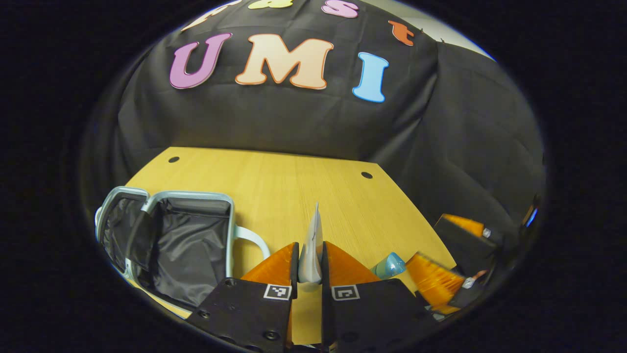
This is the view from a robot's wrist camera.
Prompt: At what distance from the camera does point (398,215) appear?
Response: 44.3 cm

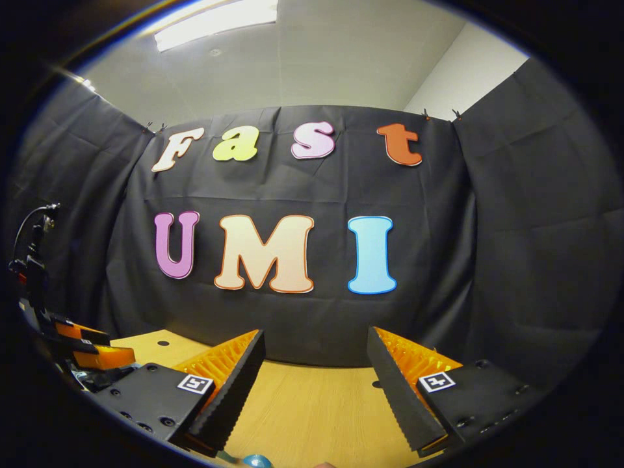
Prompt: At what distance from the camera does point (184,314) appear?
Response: 70.2 cm

